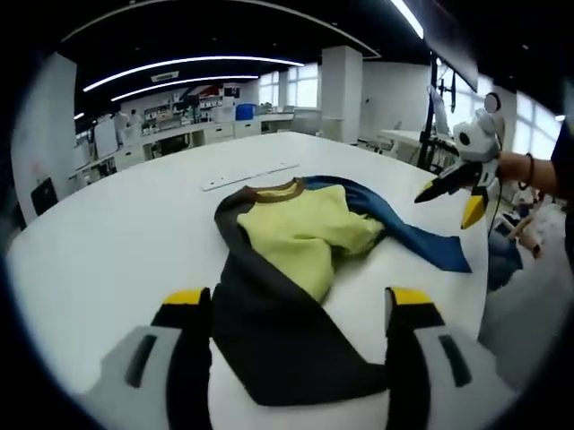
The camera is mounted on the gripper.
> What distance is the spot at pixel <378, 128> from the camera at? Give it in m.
4.11 m.
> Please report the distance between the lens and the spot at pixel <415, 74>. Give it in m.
Around 2.83 m.
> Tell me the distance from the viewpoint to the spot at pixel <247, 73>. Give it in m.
Looks like 5.15 m.
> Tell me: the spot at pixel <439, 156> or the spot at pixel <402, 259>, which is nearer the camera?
The spot at pixel <402, 259>, by the look of it.
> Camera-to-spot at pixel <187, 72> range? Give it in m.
I'd estimate 3.92 m.
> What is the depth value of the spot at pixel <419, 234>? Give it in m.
Roughly 0.28 m.
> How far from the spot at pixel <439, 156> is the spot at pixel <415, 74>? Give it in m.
Around 3.18 m, point to point.
